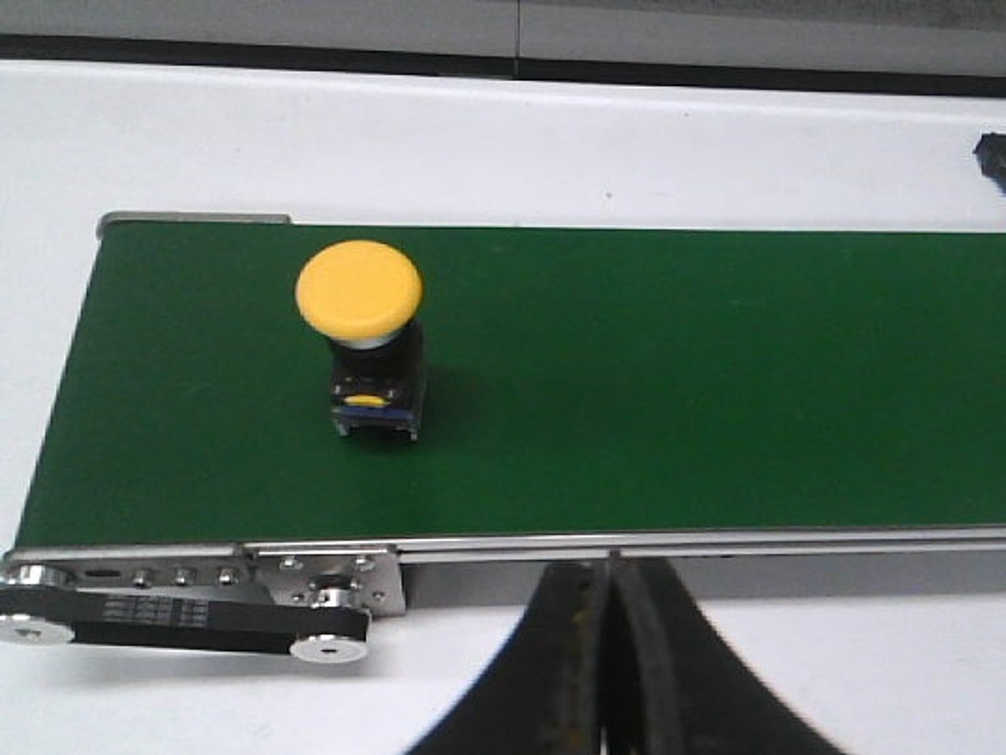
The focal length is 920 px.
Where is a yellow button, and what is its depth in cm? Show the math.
Position in the image: (361, 286)
Opposite edges: (297, 291), (421, 291)
Apparent size = 421 − 297 = 124 px
Physical size ≈ 3.8 cm
Depth = focal length × physical size ÷ apparent size = 920 × 3.8 ÷ 124 = 28.2 cm
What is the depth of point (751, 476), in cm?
34.9
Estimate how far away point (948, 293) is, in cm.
40.5
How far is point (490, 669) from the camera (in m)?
0.089
